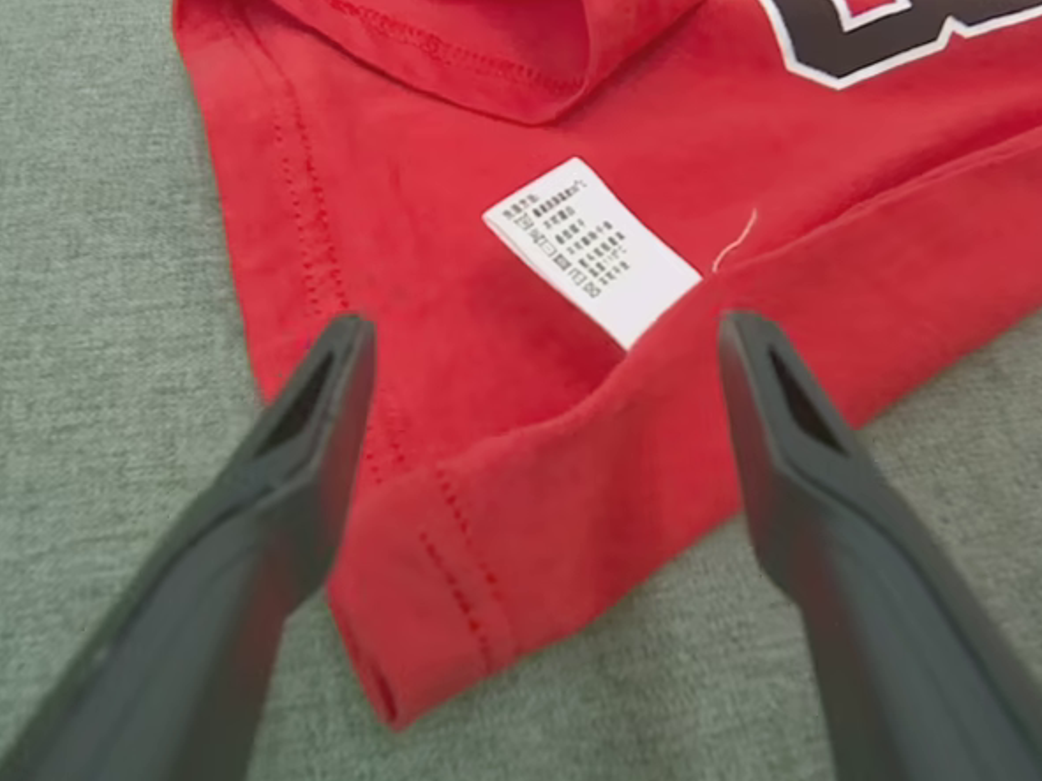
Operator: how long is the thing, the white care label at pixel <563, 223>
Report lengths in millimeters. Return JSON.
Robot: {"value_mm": 31}
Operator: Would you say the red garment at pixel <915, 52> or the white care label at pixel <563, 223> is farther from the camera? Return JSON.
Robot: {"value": "red garment"}
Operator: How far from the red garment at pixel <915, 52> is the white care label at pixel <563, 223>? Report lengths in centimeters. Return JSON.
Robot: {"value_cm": 12.7}
